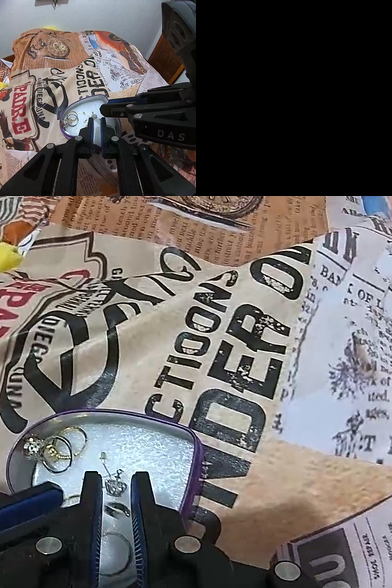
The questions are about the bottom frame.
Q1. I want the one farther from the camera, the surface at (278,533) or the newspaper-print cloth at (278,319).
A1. the newspaper-print cloth at (278,319)

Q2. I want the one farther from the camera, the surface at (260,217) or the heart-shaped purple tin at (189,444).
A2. the surface at (260,217)

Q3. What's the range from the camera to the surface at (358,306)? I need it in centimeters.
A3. 22.0 cm

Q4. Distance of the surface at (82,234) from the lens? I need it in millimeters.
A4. 346 mm

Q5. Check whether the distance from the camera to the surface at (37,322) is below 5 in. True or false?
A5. false

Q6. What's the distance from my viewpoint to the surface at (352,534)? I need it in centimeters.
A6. 12.8 cm

